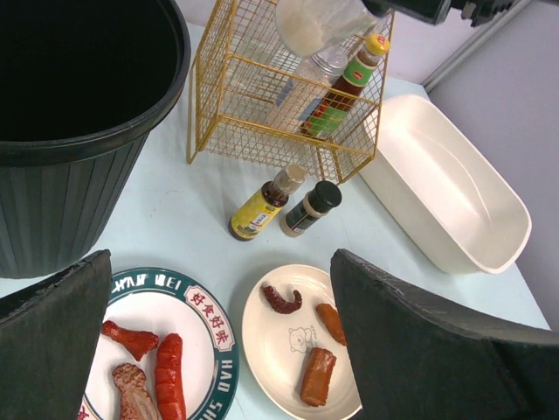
**Question:** For someone standing behind the camera and looking the same way, is the ribbed black plastic bin @ (14, 94) to their left or right?
**Answer:** Left.

**Question:** If the photo were rotated a quarter turn clockwise, would the ribbed black plastic bin @ (14, 94) end up nearer the top or bottom?
**Answer:** Top.

